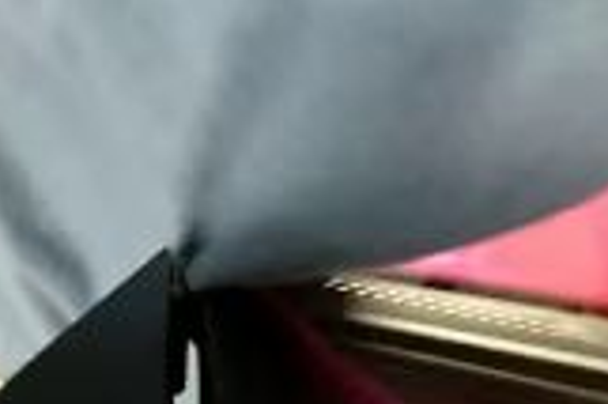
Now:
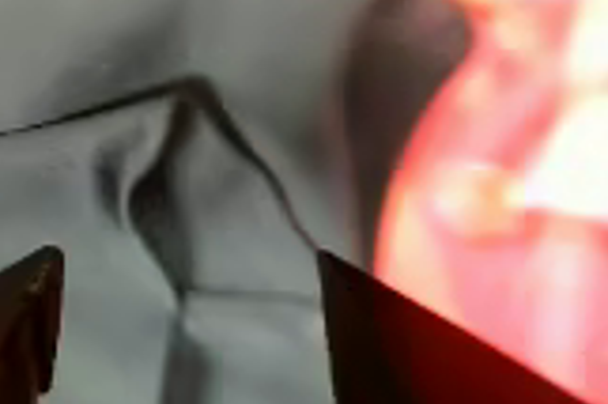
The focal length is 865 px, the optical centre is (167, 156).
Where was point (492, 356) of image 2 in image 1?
on the gripper
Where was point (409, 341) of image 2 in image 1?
on the gripper
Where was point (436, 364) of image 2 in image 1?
on the gripper
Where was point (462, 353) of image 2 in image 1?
on the gripper
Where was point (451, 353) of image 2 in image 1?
on the gripper
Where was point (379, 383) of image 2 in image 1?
on the gripper
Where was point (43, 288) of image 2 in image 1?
on the gripper
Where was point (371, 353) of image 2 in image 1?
on the gripper
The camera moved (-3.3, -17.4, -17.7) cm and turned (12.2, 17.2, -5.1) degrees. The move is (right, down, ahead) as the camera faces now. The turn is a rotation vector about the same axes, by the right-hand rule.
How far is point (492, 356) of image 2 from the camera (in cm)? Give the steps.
Match in image 1: it moves with the camera, so can't triangulate
Estimated depth ≈ 11.9 cm
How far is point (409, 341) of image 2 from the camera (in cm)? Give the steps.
Match in image 1: it moves with the camera, so can't triangulate
Estimated depth ≈ 12.3 cm
